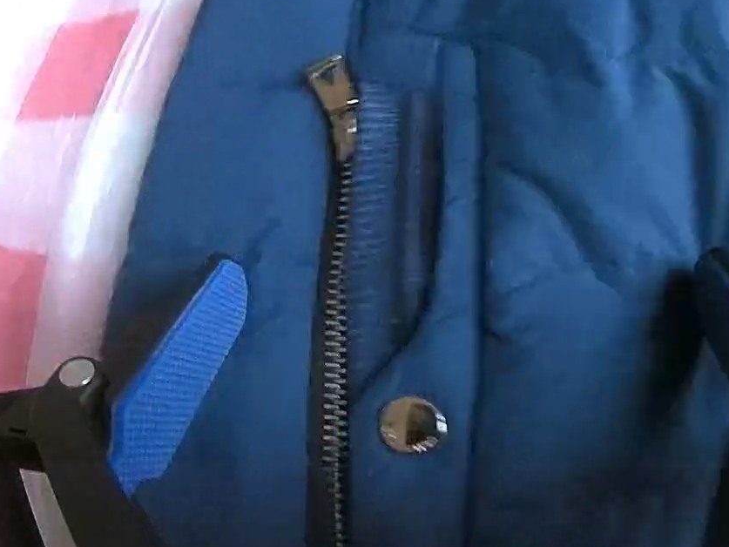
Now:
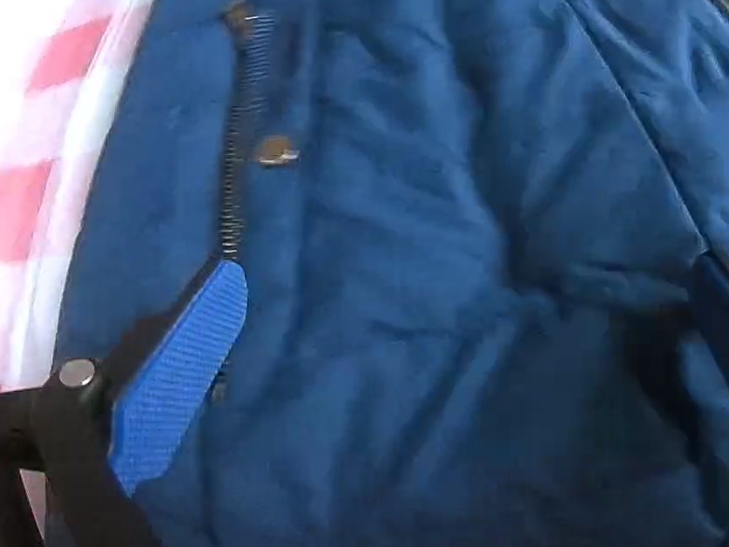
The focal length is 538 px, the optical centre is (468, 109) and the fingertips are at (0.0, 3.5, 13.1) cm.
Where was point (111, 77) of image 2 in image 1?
[134, 125]
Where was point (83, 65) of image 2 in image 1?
[93, 90]
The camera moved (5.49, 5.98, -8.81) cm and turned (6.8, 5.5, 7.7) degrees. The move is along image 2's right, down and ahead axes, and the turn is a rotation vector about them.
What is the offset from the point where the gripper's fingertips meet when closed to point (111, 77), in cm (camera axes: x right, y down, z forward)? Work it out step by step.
Same point in image 1: (134, 125)
Lens distortion: too large to triangulate
Estimated depth ~ 23.8 cm
Right of the camera ~ -18.8 cm
Down from the camera ~ -1.7 cm
From the fingertips = (right, down, depth) - fingertips = (-18.8, -1.7, 23.8) - (0.0, 3.5, 13.1) = (-18.8, -5.2, 10.7) cm
Between the fingers? no
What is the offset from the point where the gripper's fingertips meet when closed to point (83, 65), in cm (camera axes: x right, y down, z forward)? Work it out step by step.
Same point in image 1: (93, 90)
Lens distortion: too large to triangulate
Estimated depth ~ 25.0 cm
Right of the camera ~ -22.1 cm
Down from the camera ~ -2.5 cm
From the fingertips = (right, down, depth) - fingertips = (-22.1, -2.5, 25.0) - (0.0, 3.5, 13.1) = (-22.1, -6.0, 11.9) cm
Between the fingers? no
